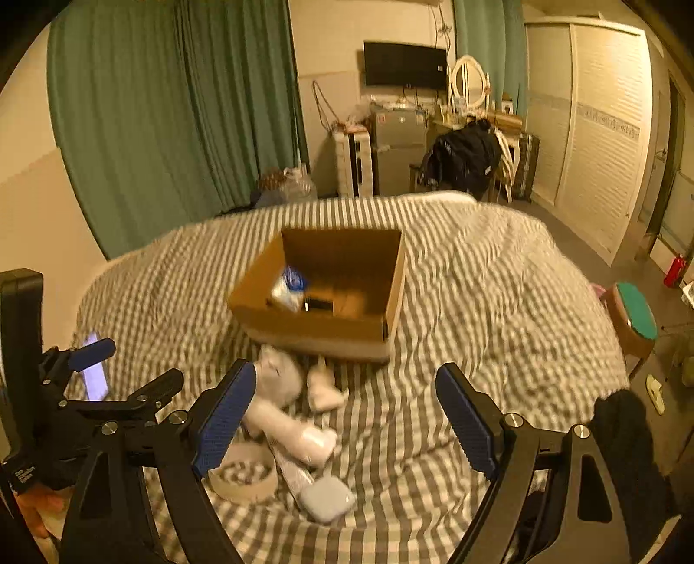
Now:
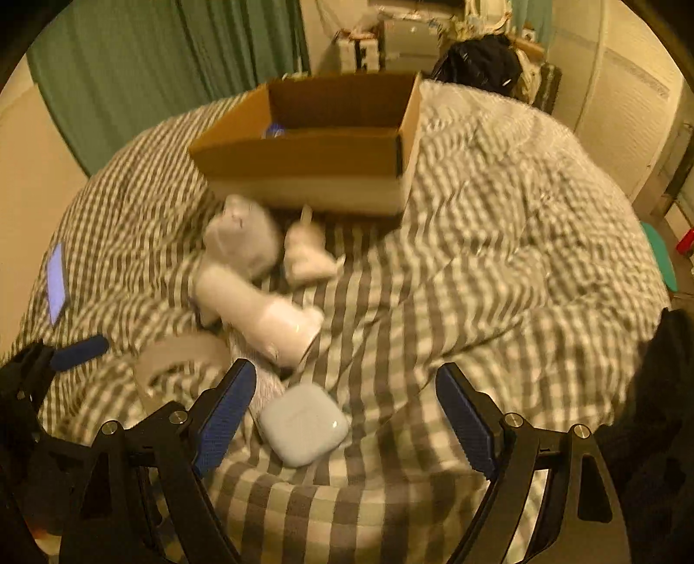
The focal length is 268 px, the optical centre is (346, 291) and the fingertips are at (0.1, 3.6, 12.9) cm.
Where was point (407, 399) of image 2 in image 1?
[389, 483]
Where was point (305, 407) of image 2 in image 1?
[329, 490]
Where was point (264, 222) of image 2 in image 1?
[292, 369]
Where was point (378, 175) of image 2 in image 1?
[371, 339]
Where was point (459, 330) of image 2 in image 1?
[423, 442]
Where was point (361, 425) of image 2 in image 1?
[363, 498]
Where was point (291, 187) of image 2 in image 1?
[309, 344]
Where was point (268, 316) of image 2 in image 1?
[303, 437]
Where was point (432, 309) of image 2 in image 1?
[406, 428]
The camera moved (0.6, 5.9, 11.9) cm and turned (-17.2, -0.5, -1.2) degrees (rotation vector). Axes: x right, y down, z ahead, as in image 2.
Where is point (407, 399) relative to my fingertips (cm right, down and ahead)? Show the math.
In image 1: (389, 483)
Lens distortion: too large to triangulate
Depth: about 15.4 cm
Right of the camera: about 3.8 cm
Down from the camera: about 6.8 cm
Offset = (right, down, depth) - fingertips = (3.8, 6.8, 15.4) - (0.1, 3.6, 12.9) = (3.7, 3.2, 2.5) cm
Between the fingers? no
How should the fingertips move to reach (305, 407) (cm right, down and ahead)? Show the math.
In image 1: (329, 490)
Lens distortion: too large to triangulate
Depth: about 15.1 cm
Right of the camera: about -2.5 cm
Down from the camera: about 7.1 cm
Offset = (right, down, depth) - fingertips = (-2.5, 7.1, 15.1) - (0.1, 3.6, 12.9) = (-2.6, 3.5, 2.2) cm
Between the fingers? no
